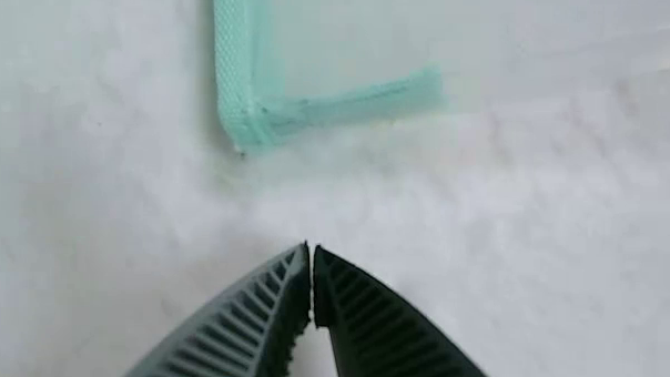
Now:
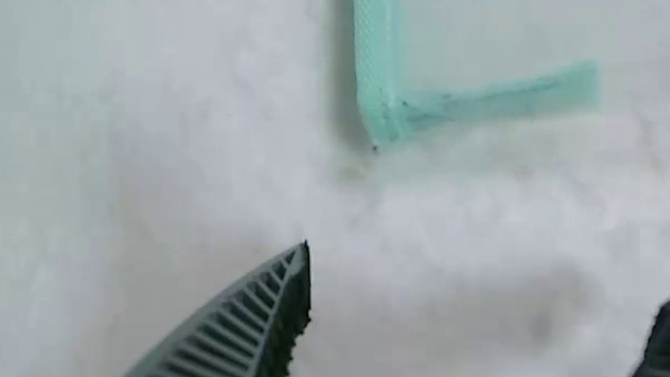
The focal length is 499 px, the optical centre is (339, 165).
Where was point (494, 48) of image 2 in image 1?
[359, 50]
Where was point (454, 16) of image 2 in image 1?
[321, 18]
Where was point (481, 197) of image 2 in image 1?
[350, 198]
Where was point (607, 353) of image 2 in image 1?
[465, 341]
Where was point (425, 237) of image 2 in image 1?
[297, 240]
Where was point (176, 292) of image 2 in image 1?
[43, 312]
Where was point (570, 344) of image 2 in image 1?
hidden
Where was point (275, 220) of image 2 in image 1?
[146, 230]
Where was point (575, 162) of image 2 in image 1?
[434, 160]
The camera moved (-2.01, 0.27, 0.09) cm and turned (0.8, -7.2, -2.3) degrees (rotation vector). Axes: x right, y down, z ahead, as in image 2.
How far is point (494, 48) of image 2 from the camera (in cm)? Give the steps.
Match in image 1: (359, 50)
Lens distortion: small
Corrected for the turn = (359, 50) rotated by (-0.8, 7.2, 2.3) degrees = (427, 58)
Disparity in x = 427 - 494 = -67 px
Pixels from centre = 427 - 339 = 88 px
Depth = (focal length * move right - pixels from centre * move ahead) / disparity = (499 * (-2.01) - 88 * 0.09) / (-67) = (-1002.99 - 7.92) / (-67) = -1010.91 / (-67) = 15.1 cm
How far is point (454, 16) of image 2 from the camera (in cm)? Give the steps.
Match in image 1: (321, 18)
Lens distortion: small
Corrected for the turn = (321, 18) rotated by (-0.8, 7.2, 2.3) degrees = (390, 26)
Disparity in x = 390 - 454 = -64 px
Pixels from centre = 390 - 339 = 51 px
Depth = (focal length * move right - pixels from centre * move ahead) / disparity = (499 * (-2.01) - 51 * 0.09) / (-64) = (-1002.99 - 4.59) / (-64) = -1007.58 / (-64) = 15.7 cm
